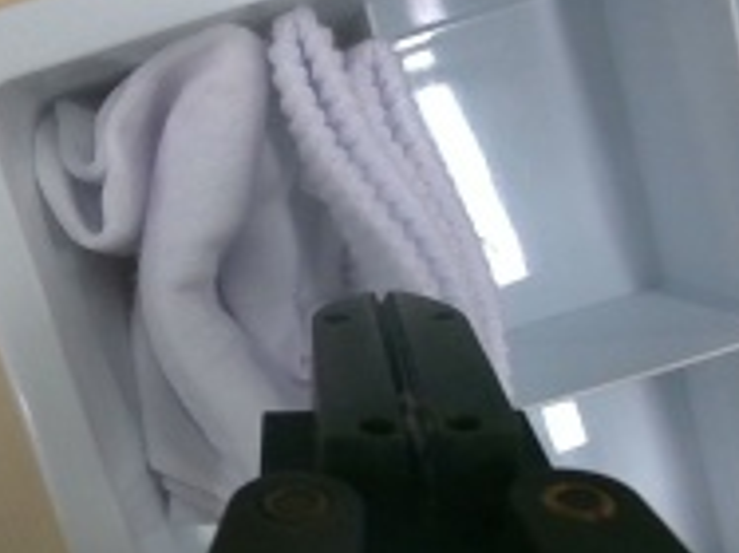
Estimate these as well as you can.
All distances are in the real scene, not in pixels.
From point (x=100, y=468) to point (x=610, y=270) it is 13.3 cm.
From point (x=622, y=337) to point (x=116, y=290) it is 10.3 cm.
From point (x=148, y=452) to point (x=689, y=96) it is 12.3 cm.
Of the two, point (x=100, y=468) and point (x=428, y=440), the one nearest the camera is point (x=428, y=440).
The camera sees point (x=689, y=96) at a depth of 17.5 cm.
